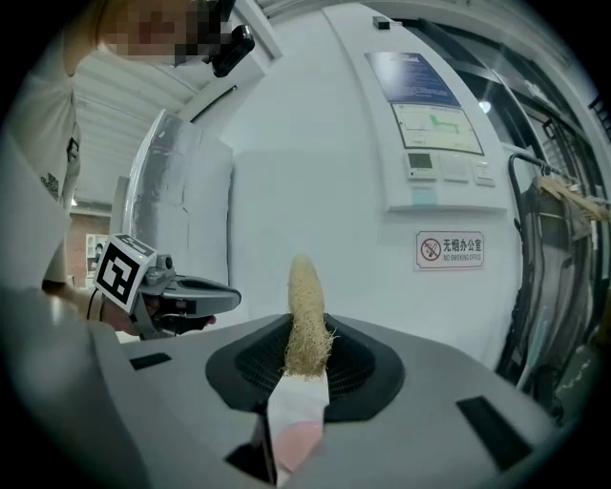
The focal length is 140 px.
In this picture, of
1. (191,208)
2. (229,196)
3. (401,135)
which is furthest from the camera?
(229,196)

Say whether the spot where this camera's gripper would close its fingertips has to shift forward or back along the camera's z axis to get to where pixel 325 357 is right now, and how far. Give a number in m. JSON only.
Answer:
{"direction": "back", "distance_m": 0.031}

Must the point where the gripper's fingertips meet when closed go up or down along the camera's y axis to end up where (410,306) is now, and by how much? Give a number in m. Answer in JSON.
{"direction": "down", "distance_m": 0.128}

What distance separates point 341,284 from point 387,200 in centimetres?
28.2

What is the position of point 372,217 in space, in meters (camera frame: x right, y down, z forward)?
(0.198, -0.081, 0.404)

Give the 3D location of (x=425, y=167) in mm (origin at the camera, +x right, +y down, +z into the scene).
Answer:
(325, -210, 300)

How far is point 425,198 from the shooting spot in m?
0.309

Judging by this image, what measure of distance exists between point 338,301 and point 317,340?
1.264ft

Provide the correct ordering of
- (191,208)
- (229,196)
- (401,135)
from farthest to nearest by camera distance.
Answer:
(229,196), (191,208), (401,135)

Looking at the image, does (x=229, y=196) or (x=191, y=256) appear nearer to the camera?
(x=191, y=256)

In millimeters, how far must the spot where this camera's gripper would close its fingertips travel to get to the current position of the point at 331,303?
368

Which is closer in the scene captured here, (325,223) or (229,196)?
(325,223)

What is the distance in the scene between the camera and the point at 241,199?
557 millimetres

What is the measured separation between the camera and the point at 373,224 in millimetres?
403

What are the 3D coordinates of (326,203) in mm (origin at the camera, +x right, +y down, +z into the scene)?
(66, -130, 450)

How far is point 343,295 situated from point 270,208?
0.390 m

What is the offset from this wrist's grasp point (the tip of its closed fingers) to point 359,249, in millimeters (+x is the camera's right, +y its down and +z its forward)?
(165, -37, 310)

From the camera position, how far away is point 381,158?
1.189 feet

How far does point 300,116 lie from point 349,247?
57.1cm

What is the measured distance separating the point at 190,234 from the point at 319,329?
0.518 meters

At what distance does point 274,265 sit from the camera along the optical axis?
0.504 m

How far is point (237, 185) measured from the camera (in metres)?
0.567

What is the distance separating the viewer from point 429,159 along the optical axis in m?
0.296

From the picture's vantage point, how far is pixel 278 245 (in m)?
0.500

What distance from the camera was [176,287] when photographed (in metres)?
0.137

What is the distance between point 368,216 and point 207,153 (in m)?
0.626

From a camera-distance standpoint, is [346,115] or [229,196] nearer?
[346,115]
